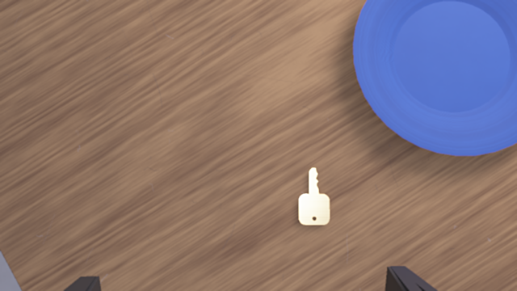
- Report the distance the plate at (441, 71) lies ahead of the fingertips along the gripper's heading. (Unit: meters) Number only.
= 0.237
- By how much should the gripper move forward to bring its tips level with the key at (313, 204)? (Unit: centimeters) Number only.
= 20.6
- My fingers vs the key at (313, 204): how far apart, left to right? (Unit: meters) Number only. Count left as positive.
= -0.060
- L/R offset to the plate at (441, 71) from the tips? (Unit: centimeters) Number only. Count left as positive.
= -17.2
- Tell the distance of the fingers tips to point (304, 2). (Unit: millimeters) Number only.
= 295
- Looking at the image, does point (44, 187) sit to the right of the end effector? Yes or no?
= no
